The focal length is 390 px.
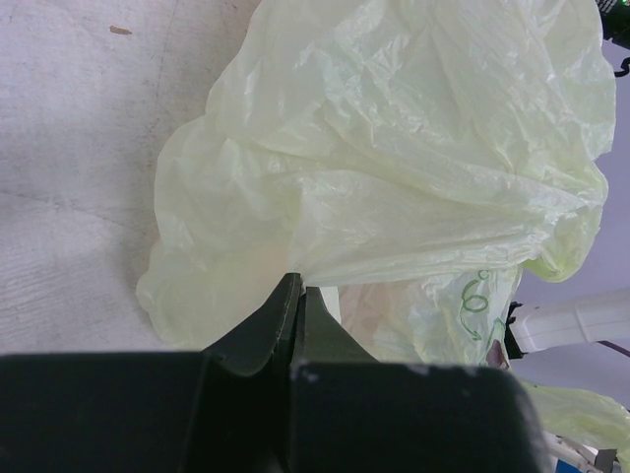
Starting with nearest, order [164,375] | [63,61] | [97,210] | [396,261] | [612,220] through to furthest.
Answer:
[164,375] < [396,261] < [63,61] < [97,210] < [612,220]

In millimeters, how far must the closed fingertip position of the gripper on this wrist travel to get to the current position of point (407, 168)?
71

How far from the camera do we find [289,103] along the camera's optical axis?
0.171 m

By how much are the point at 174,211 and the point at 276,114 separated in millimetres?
77

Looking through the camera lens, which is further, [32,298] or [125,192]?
[125,192]

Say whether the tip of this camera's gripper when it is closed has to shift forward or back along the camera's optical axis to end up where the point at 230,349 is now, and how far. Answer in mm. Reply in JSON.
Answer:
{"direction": "back", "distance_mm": 71}

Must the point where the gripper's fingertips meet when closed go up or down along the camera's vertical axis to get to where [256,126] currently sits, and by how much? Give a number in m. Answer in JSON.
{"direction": "up", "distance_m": 0.069}

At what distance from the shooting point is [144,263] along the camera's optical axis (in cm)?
25.7

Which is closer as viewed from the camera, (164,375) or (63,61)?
(164,375)

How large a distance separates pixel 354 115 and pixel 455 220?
64 millimetres

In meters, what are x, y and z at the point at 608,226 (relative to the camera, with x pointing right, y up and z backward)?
(0.562, 0.028, -0.726)

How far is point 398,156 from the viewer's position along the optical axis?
0.553ft

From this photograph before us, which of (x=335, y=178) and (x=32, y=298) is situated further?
(x=32, y=298)

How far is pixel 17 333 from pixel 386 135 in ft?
0.719

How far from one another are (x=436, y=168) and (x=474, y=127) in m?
0.037

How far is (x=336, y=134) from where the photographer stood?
0.173 meters

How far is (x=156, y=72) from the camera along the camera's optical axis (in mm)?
242

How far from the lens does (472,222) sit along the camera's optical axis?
0.172m

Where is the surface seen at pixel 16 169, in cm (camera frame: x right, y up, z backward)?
(-15.2, 3.6, -19.5)

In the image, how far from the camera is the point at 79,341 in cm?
23.3

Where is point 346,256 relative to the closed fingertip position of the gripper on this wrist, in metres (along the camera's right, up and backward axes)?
(0.018, 0.011, -0.004)

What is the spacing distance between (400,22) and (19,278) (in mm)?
235

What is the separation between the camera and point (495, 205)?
17.6 centimetres

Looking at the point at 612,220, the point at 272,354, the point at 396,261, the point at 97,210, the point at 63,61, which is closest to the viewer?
the point at 272,354

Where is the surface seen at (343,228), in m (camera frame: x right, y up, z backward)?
(0.013, 0.005, -0.163)

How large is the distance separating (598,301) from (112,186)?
560mm

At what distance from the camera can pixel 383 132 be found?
17.3cm
